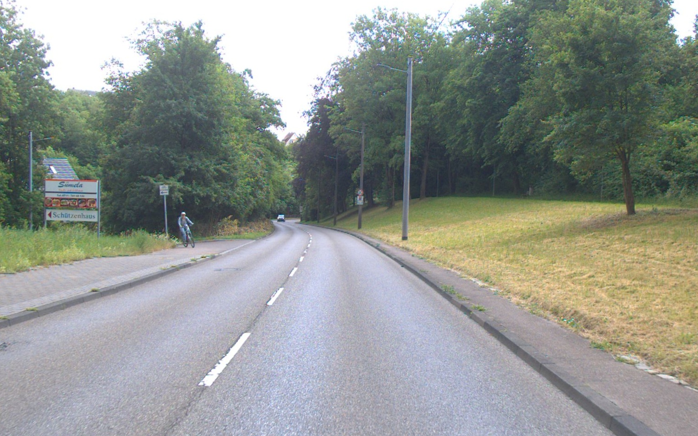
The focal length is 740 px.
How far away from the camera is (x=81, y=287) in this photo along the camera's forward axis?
14803mm

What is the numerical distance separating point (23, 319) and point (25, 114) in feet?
178

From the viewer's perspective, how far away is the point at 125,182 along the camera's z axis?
48.9 metres

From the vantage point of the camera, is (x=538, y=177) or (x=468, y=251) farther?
(x=538, y=177)

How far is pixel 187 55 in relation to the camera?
150ft

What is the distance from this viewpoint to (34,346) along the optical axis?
8733mm

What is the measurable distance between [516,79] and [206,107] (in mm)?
31458

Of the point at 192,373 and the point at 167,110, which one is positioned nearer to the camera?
the point at 192,373

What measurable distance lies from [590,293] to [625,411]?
663 centimetres

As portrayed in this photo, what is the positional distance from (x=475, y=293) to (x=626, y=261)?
4.50 m

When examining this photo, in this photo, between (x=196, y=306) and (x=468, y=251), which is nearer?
(x=196, y=306)

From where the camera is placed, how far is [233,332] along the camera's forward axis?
9.81 meters

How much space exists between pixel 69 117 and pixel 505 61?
37.7 m

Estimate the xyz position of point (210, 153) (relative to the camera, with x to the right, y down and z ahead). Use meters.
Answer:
(-9.13, -4.09, 49.40)

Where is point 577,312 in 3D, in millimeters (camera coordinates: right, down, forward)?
(3254, 1284, 10535)

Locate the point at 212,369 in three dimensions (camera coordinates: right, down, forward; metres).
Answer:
(-1.37, 1.44, 7.50)

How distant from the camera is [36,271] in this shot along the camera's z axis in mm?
17972

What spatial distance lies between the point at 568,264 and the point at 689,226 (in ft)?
21.6

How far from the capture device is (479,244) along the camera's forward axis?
28.3 metres

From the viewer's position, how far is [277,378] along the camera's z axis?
7.14 metres

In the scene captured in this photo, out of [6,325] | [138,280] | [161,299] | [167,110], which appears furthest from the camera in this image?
[167,110]

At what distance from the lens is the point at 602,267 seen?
52.8 ft

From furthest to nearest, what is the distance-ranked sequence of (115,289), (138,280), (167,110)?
(167,110) → (138,280) → (115,289)
